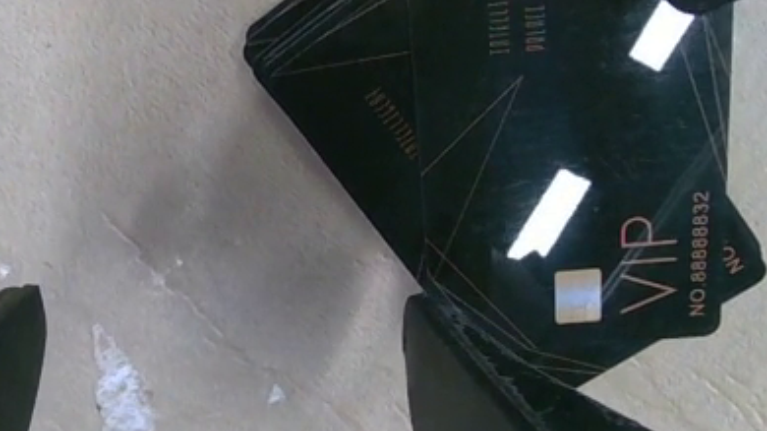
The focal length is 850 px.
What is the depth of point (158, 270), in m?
0.178
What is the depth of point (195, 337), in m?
0.182
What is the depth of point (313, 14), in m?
0.152
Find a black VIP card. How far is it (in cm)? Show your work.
Position in the image: (587, 235)
Edge pixels: (418, 148), (723, 116)
Size in pixels = √((723 - 418)² + (148 - 116)²) = 307 px
Real size ≈ 5.3 cm
Depth = focal length × real size / size in pixels = 850 × 5.3 / 307 = 14.7 cm
